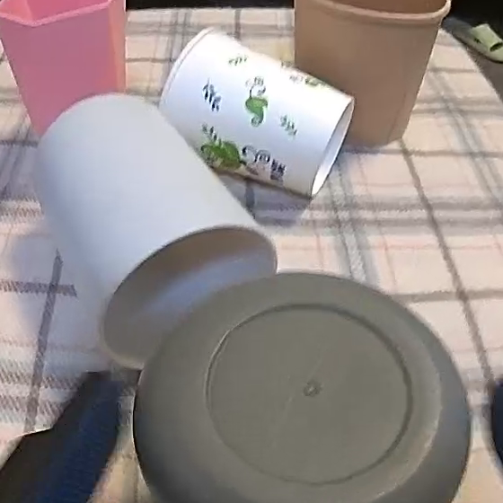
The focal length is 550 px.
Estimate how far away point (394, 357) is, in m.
0.104
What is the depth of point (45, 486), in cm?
7.3
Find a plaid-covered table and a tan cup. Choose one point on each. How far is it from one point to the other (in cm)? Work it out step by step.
Plaid-covered table: at (413, 248), depth ≈ 26.4 cm
Tan cup: at (369, 40), depth ≈ 26.5 cm
Gap across the image ≈ 10.6 cm
Depth gap = 26.5 - 26.4 = 0.1 cm
Distance = √(gap across the image² + depth gap²) = √(10.6² + 0.1²) = 10.6 cm
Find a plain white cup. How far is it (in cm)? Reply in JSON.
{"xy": [143, 221], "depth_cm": 16.9}
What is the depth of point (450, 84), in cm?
37.7
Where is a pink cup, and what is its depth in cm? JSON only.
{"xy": [63, 50], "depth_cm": 22.9}
